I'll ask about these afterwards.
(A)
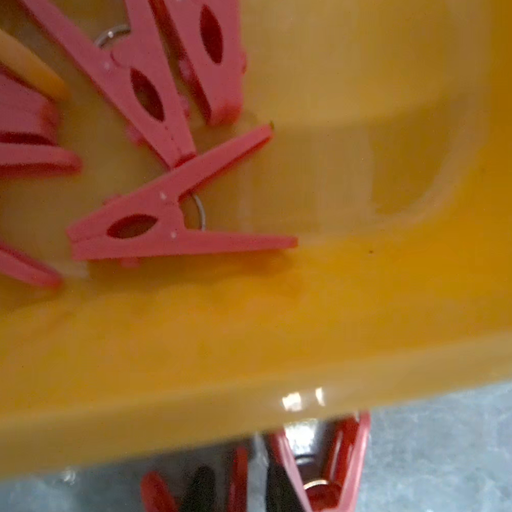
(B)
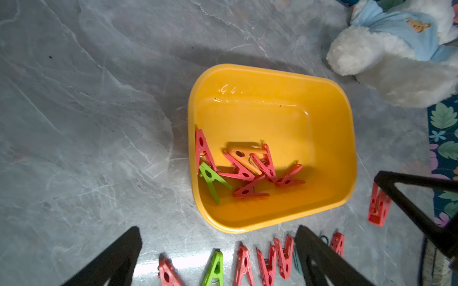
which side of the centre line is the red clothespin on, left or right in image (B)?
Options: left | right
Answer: right
